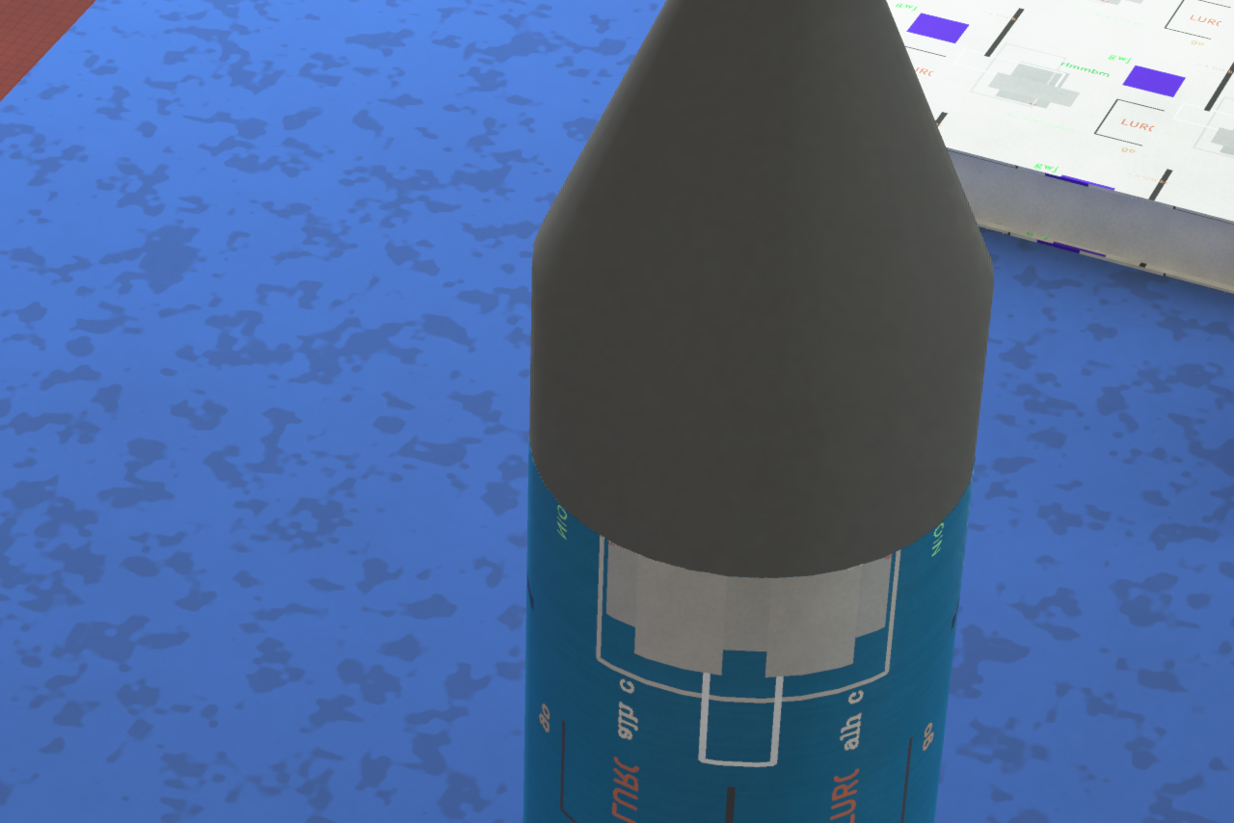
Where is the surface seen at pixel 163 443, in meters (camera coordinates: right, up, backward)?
(-0.110, -0.008, -0.826)

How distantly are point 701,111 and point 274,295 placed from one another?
36.7 cm

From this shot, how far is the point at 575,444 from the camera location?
55.6 centimetres

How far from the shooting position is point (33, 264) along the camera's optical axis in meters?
0.89

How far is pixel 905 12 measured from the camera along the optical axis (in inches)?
37.80

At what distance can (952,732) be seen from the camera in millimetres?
749

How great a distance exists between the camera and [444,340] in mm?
864

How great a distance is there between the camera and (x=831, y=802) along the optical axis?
0.59m

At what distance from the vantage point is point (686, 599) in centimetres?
55.8

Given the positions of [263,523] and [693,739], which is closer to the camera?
[693,739]

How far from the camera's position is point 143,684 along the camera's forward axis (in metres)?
0.76

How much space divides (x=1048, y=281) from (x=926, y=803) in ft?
1.00

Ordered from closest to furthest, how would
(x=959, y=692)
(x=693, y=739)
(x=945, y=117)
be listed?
(x=693, y=739) → (x=959, y=692) → (x=945, y=117)

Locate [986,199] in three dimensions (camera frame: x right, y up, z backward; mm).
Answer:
(98, 57, -909)

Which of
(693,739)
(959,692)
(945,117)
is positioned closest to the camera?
(693,739)

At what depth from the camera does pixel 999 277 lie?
2.932 ft

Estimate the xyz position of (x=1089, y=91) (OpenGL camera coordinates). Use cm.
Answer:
(12.8, 8.7, -92.8)

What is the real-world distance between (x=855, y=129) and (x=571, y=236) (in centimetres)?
5.1

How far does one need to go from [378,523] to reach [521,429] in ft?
0.17

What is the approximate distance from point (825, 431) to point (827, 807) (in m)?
0.08

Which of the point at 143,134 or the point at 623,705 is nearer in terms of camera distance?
the point at 623,705

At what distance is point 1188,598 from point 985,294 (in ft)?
0.83
